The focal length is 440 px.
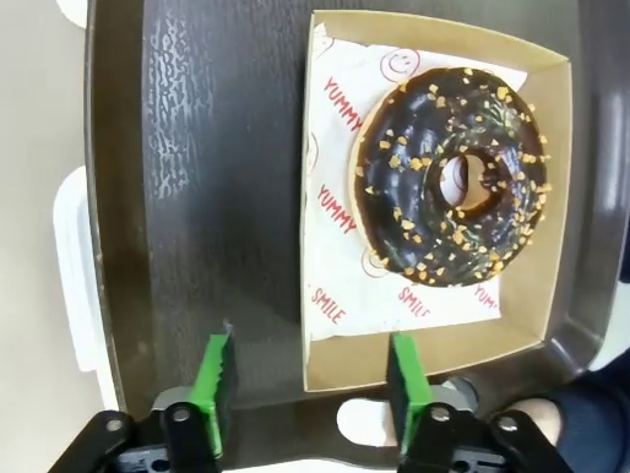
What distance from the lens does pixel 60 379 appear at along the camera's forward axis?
0.368 m

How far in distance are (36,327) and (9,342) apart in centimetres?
3.7

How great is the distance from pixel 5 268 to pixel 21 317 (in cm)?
4.9

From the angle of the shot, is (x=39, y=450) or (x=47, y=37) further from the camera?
(x=39, y=450)

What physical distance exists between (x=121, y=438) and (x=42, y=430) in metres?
0.404

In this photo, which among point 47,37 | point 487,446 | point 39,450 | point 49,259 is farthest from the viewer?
point 39,450

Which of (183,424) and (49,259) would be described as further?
(49,259)

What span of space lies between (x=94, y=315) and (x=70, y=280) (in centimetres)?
4.0

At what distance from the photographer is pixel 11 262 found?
1.094 feet

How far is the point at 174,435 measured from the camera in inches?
3.56

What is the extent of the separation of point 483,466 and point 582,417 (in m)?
0.177

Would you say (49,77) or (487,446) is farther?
(49,77)

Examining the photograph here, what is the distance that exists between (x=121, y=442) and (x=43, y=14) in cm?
36.3

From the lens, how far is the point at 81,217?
0.325 metres

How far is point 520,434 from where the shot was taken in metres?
0.092

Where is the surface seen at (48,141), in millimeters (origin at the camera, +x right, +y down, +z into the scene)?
(-224, -80, 321)

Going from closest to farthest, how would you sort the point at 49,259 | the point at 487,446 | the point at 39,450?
the point at 487,446
the point at 49,259
the point at 39,450

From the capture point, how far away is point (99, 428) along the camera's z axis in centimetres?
9.3

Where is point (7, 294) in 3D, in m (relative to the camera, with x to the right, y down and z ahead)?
(-0.282, 0.054, 0.338)

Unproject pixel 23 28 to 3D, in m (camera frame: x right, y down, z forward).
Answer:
(-0.247, -0.178, 0.291)

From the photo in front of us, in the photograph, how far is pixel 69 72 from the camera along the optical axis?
313 mm

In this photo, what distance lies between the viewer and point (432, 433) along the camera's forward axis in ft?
0.310

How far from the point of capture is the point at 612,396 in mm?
228
